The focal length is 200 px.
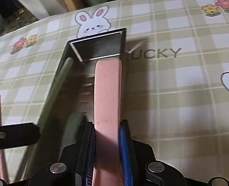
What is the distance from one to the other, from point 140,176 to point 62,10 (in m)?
0.49

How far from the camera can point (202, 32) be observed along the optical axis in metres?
0.29

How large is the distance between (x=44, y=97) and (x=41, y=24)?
23.7cm

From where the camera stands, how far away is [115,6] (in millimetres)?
400

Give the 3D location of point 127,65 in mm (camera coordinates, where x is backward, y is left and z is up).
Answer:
(-294, -19, 40)

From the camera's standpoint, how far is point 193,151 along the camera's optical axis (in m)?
0.19

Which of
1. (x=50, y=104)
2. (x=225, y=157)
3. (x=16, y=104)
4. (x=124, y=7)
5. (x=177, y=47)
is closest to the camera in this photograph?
(x=225, y=157)

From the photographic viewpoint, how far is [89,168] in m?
0.09

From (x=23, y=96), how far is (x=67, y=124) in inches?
4.89

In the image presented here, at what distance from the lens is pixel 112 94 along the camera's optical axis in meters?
0.12

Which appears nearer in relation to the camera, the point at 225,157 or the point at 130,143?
the point at 130,143

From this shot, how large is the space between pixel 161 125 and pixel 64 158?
5.99 inches

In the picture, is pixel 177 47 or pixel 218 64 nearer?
pixel 218 64

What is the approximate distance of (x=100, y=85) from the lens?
0.13m

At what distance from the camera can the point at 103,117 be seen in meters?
0.12

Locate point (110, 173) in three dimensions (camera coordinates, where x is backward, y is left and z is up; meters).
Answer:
(-0.105, 0.002, -0.044)

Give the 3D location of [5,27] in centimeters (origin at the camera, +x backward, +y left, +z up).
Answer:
(-63.9, 39.6, 23.2)

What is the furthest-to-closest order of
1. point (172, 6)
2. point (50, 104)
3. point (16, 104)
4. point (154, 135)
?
point (172, 6) → point (16, 104) → point (50, 104) → point (154, 135)

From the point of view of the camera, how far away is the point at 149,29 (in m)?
0.33

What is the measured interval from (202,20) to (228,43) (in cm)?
7.1

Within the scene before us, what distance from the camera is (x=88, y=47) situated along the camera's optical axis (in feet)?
1.02

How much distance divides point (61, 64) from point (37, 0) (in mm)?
268

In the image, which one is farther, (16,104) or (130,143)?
(16,104)
